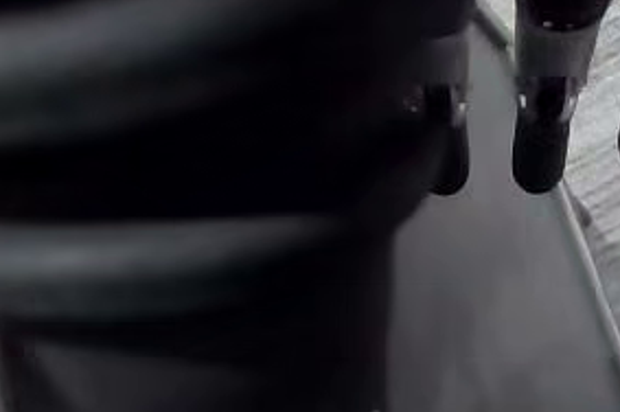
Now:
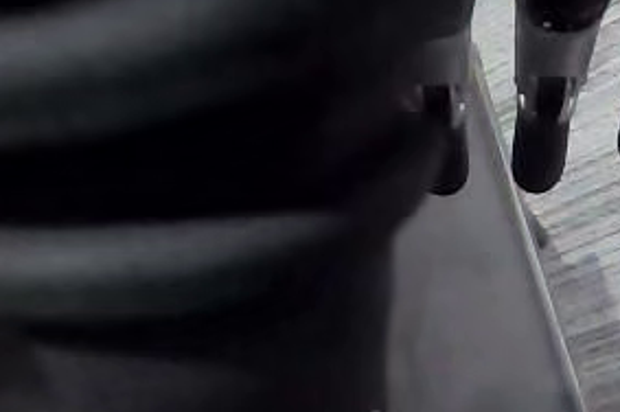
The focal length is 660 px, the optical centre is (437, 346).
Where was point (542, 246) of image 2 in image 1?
[586, 227]
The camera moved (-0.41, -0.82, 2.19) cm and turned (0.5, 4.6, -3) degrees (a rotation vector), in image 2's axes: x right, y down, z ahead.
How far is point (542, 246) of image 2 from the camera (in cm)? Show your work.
Same point in image 1: (586, 227)
Lens distortion: small
Corrected for the turn = (586, 227) rotated by (-0.5, -4.6, 3) degrees = (537, 241)
Parallax in x = 537 - 542 = -5 px, too small to triangulate
Depth by eye: about 66.2 cm
